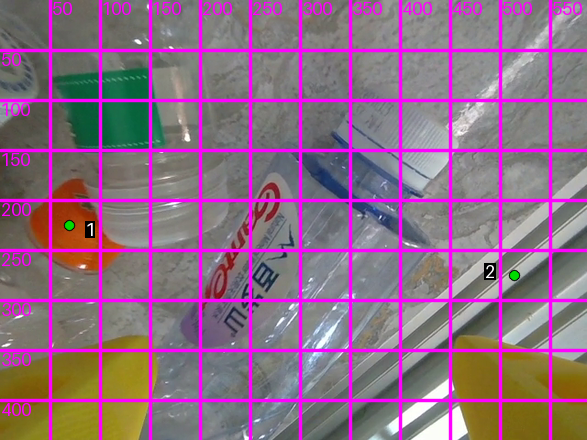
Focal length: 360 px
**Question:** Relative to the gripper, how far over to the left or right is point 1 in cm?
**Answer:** 7.6 centimetres to the left

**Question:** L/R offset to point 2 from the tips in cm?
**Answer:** 9.6 centimetres to the right

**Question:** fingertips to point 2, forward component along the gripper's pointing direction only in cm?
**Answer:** 6.7 centimetres

